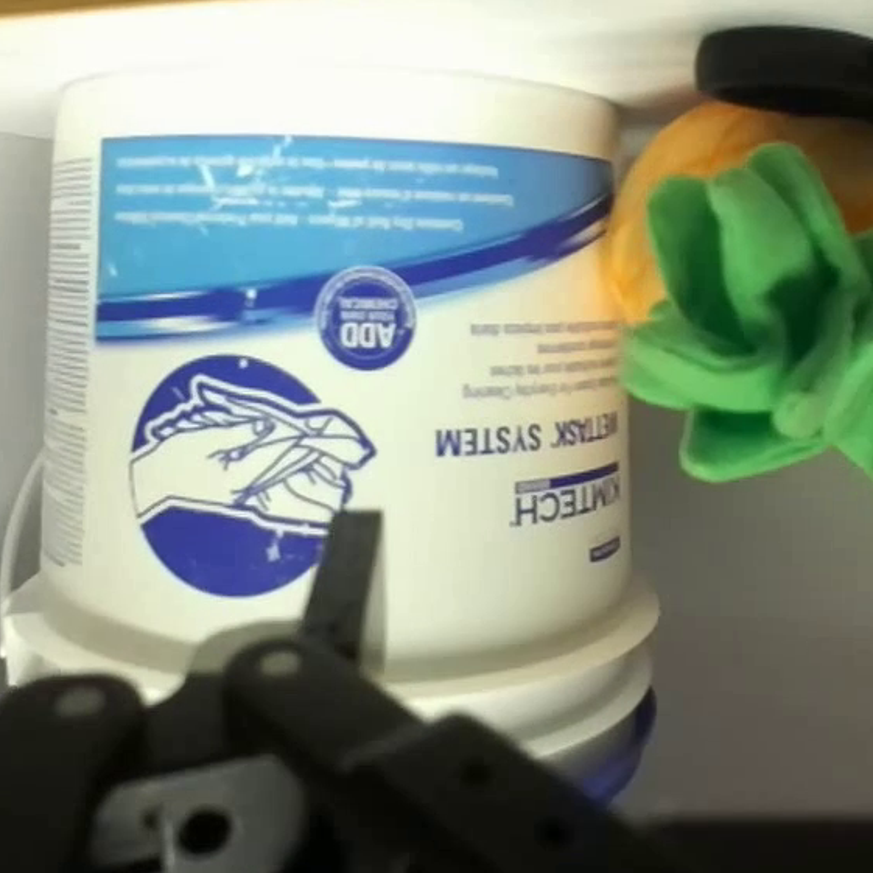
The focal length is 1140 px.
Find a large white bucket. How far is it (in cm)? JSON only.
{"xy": [338, 324], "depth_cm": 25.8}
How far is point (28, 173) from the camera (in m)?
0.423
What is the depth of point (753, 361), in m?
0.198
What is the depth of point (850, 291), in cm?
20.1
